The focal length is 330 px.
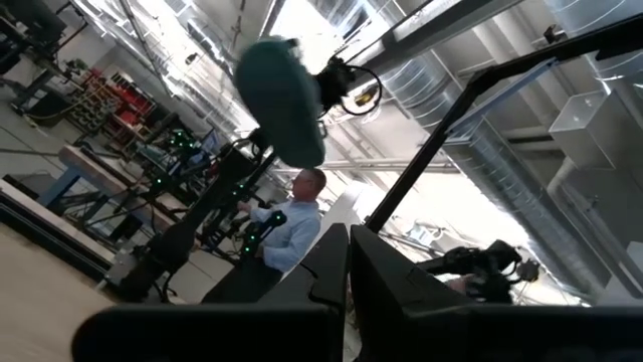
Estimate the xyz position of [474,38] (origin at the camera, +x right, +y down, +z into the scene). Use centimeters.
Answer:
(110.2, -105.9, 235.6)

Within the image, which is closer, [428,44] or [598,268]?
[428,44]

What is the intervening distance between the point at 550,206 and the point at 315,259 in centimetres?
358.0

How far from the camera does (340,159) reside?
5267 mm

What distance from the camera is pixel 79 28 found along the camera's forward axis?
188.05 inches

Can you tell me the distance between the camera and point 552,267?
324.9 centimetres

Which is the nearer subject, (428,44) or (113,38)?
(428,44)

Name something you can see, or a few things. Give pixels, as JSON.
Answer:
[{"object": "raised green slide", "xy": [281, 96]}]

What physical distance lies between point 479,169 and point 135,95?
494.8 centimetres

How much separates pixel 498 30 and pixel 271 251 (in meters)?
2.050

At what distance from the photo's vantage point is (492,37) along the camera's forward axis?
2169mm

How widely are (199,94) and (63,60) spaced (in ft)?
6.205

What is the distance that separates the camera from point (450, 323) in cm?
4.1

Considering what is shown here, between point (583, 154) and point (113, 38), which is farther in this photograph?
point (113, 38)

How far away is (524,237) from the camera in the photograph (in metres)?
3.198

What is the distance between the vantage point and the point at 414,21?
70.32 inches

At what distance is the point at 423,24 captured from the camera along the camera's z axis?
1.725m

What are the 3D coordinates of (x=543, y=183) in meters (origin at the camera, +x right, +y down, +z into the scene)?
(2.031, -0.003, 2.988)
